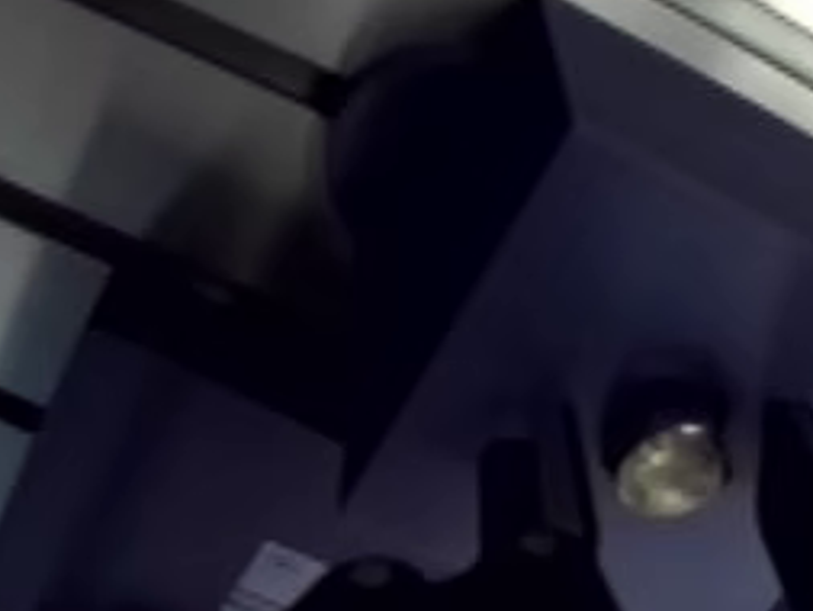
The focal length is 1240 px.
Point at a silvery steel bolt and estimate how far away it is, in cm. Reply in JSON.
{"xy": [670, 461], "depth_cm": 18.0}
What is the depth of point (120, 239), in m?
0.250
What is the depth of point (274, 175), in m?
0.240
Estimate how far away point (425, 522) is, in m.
0.194
